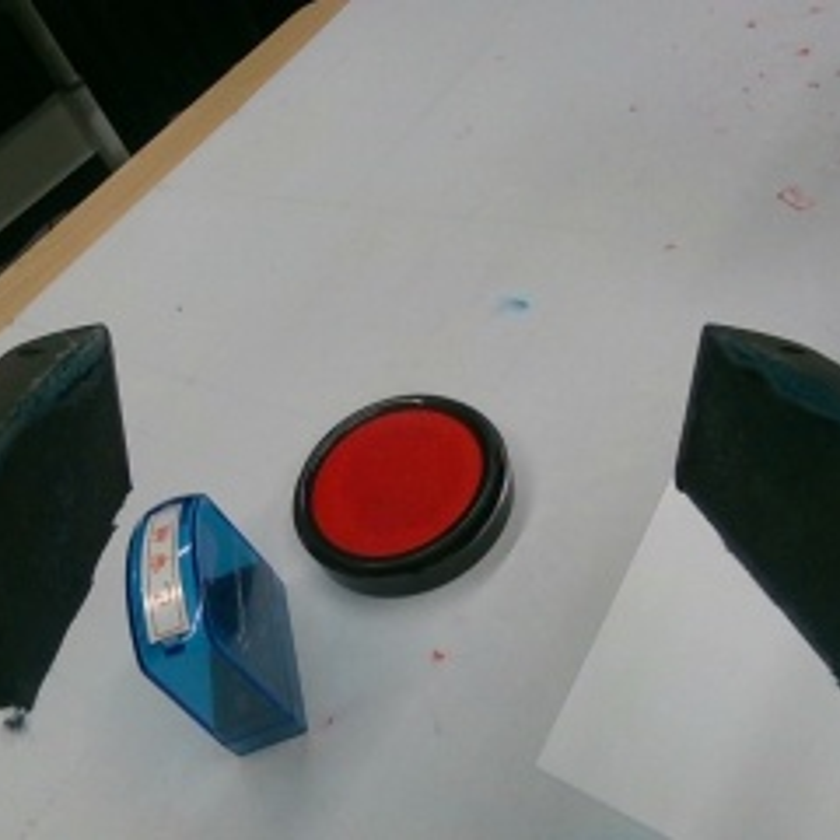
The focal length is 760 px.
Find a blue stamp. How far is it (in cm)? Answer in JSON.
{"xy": [215, 617], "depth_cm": 17.6}
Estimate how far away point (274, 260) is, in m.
0.36
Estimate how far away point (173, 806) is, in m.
0.20
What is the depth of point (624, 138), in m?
0.33
